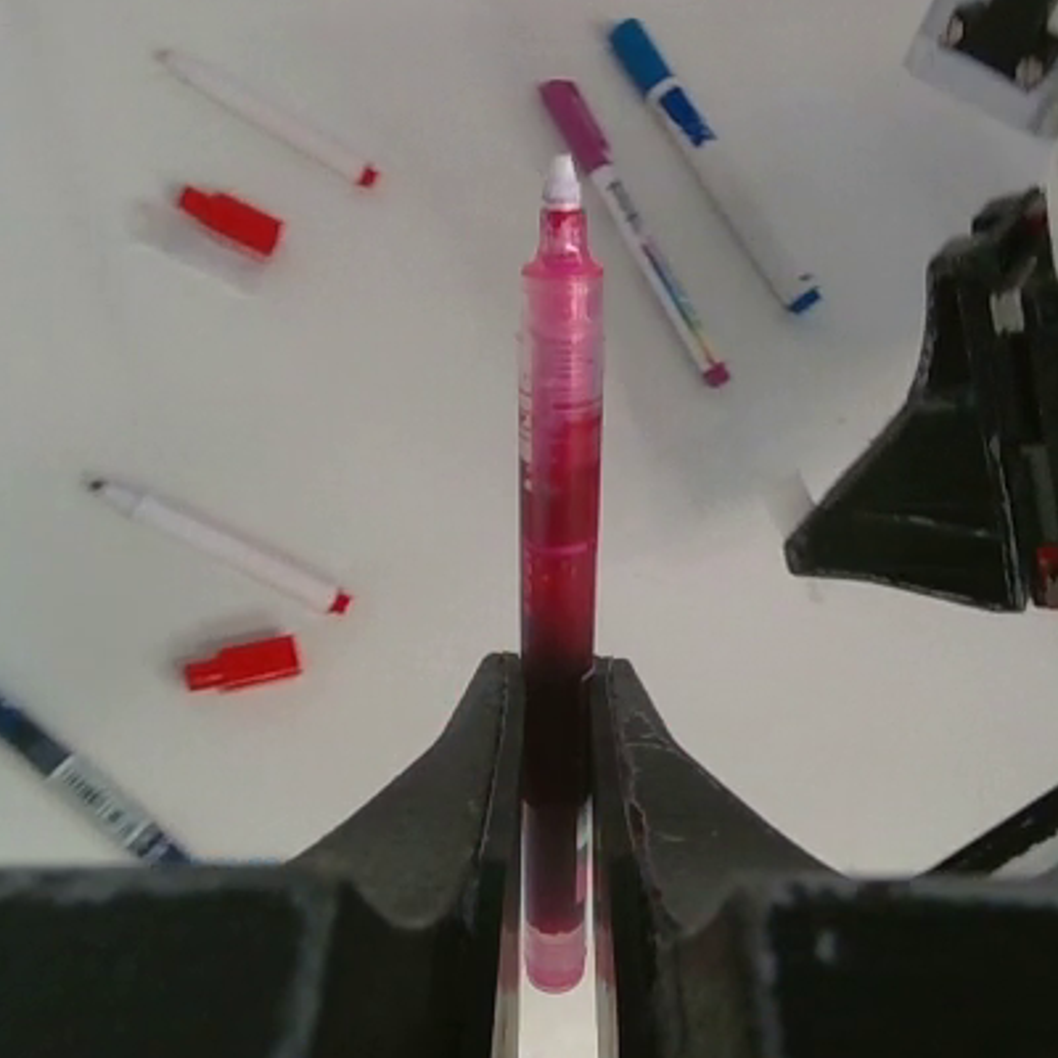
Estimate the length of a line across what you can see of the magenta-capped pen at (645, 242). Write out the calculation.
True size ≈ 14.0 cm
Edges: (551, 81), (726, 380)
Size in the image = sqrt((726 - 551)^2 + (380 - 81)^2) = 346 px
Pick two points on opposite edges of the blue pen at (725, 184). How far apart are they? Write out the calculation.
True size ≈ 14.4 cm
Edges: (617, 25), (809, 307)
Size in the image = sqrt((809 - 617)^2 + (307 - 25)^2) = 341 px
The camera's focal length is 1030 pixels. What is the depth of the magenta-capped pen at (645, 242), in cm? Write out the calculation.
Distance from the camera = focal length * true size / size in the image = 1030 * 14.0 / 346 = 41.7 cm
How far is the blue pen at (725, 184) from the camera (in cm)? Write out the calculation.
Distance from the camera = focal length * true size / size in the image = 1030 * 14.4 / 341 = 43.5 cm
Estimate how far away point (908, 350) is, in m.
0.46
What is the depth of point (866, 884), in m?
0.04
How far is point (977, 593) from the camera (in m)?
0.29
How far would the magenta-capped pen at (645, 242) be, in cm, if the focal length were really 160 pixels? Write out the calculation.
Distance from the camera = focal length * true size / size in the image = 160 * 14.0 / 346 = 6.5 cm
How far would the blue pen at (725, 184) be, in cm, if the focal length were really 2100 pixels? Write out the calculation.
Distance from the camera = focal length * true size / size in the image = 2100 * 14.4 / 341 = 88.7 cm
